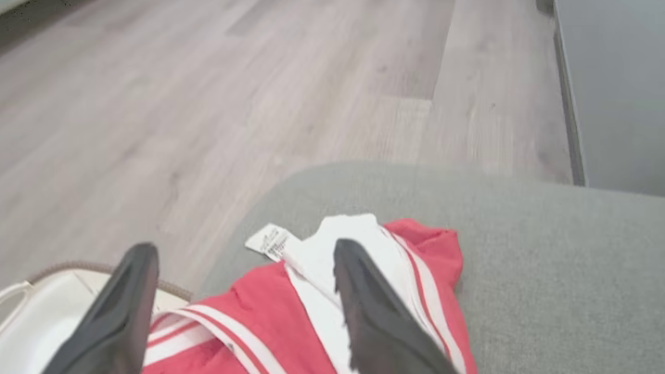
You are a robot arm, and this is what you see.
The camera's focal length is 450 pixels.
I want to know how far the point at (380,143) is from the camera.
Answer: 108.3 cm
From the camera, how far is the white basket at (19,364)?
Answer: 50.1 cm
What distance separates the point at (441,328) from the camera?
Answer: 23.8 cm
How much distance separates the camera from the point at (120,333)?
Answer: 7.2 cm
